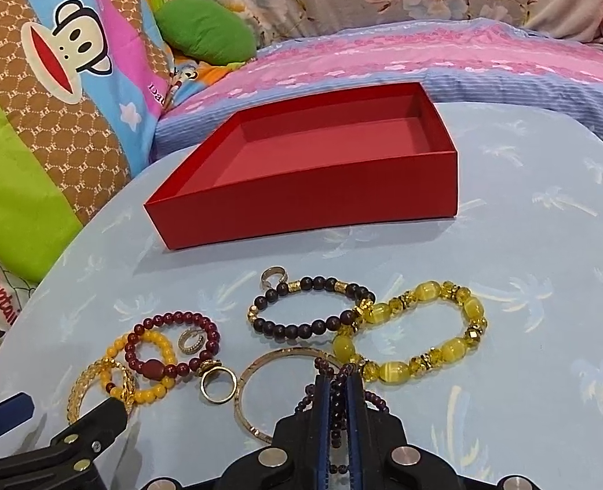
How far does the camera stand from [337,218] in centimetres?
25.7

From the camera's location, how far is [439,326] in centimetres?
17.3

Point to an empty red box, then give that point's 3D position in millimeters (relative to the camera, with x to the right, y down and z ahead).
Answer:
[314, 187], at (9, -39, 244)

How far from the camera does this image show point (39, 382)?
0.724 ft

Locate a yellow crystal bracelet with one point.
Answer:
(430, 355)

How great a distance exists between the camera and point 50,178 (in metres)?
0.41

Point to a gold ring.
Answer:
(219, 387)

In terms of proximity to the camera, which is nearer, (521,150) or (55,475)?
(55,475)

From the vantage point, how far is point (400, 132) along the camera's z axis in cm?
38.8

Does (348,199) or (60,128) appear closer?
(348,199)

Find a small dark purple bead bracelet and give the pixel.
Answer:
[337, 402]

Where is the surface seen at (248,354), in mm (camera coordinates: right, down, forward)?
(-30, 60, 193)

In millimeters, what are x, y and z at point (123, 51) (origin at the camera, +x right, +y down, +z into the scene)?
(-362, -400, 583)

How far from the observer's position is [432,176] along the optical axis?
0.22m

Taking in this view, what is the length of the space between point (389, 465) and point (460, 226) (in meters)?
0.20

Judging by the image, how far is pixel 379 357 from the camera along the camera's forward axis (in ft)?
0.55

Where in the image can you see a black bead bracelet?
[309,328]

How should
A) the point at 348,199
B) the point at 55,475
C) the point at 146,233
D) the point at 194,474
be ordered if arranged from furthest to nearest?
1. the point at 146,233
2. the point at 348,199
3. the point at 194,474
4. the point at 55,475

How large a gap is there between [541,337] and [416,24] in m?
1.19

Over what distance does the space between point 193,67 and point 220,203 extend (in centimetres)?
81.0

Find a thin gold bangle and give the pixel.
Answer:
(251, 402)

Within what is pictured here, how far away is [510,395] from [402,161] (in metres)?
0.15

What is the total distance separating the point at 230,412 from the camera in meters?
0.17
